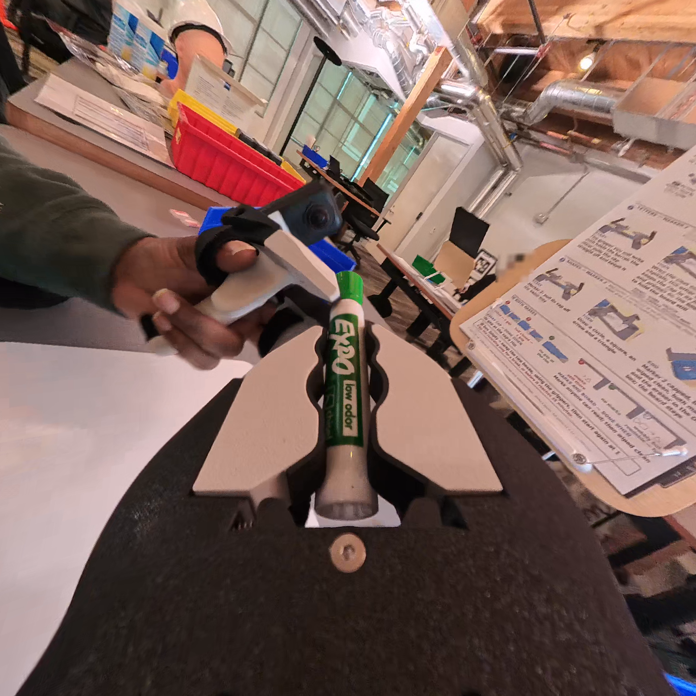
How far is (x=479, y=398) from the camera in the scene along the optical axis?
3.43 inches

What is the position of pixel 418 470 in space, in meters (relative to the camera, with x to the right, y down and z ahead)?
(0.016, 0.028, 0.067)

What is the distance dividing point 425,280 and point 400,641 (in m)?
2.43

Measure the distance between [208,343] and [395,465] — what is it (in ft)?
0.56

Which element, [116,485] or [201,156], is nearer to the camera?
[116,485]

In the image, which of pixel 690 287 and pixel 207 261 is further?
pixel 690 287

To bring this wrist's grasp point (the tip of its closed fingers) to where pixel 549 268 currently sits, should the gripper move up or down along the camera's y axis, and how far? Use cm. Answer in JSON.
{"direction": "up", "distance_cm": 11.3}

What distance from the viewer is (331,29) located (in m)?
4.91

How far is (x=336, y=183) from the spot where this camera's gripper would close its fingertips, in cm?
345.7

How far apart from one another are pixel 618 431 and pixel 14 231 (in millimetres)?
574

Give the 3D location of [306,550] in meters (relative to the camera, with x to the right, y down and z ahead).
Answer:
(-0.007, 0.034, 0.050)

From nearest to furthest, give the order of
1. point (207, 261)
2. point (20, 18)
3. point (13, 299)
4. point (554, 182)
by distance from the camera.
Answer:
point (207, 261), point (13, 299), point (20, 18), point (554, 182)

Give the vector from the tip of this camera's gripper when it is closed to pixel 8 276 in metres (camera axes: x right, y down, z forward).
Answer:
(-0.244, -0.044, 0.066)

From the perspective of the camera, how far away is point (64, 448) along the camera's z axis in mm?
202

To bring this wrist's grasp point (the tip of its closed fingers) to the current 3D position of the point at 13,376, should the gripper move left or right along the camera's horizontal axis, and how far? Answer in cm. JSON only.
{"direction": "left", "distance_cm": 24.6}

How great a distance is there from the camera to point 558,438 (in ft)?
1.14

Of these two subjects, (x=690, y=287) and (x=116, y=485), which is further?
(x=690, y=287)

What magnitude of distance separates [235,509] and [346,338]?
7.6 cm

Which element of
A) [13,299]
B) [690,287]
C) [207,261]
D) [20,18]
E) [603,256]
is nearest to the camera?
[207,261]

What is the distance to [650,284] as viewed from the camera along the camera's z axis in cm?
37.3

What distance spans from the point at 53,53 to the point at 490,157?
209.86 inches

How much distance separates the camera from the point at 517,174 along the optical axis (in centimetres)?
465.3

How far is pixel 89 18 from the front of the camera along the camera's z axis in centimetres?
200.4

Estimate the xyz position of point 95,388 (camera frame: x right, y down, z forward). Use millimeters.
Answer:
(-210, 34, 242)

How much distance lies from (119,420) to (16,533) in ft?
0.28

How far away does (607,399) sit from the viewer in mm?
353

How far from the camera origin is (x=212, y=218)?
0.42 m
